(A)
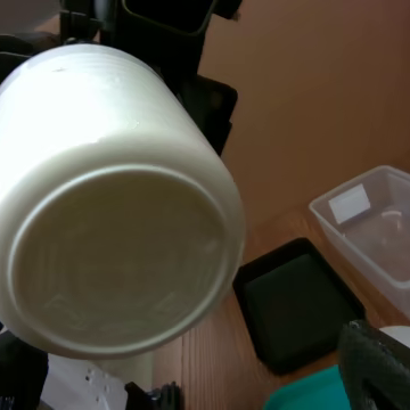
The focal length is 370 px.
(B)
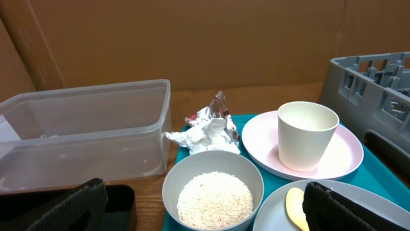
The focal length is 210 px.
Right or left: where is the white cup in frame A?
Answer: Left
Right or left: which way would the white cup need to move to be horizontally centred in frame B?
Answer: Left
